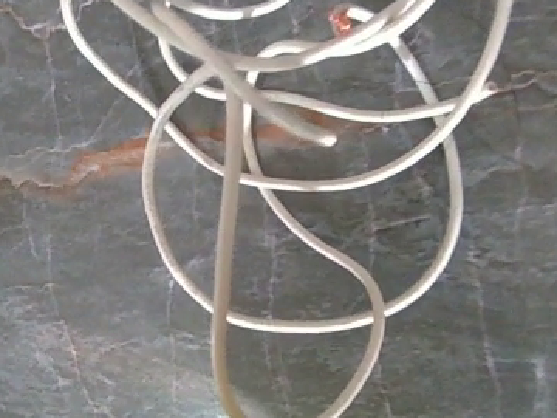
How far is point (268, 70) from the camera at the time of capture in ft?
0.369

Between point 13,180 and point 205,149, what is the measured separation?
4.3 cm

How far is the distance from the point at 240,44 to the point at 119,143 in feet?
0.099

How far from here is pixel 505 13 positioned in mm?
105

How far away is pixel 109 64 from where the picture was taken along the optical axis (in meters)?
0.118

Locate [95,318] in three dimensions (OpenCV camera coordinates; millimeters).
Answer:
(-38, 23, 121)

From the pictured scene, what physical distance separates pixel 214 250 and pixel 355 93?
0.038 meters

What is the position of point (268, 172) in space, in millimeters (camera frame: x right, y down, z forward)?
(-2, -7, 113)

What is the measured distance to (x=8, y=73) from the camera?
0.122m

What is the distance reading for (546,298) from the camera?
0.347ft

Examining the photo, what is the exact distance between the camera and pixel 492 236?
0.350 ft

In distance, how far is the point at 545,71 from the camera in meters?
0.104

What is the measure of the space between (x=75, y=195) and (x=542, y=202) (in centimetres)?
8.6

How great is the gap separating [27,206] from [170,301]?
3.7 centimetres

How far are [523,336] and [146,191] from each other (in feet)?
0.238

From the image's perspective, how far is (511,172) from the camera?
0.106 meters

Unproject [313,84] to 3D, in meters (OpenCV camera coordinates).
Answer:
(0.006, -0.022, 0.111)

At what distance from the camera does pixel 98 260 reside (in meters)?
0.120
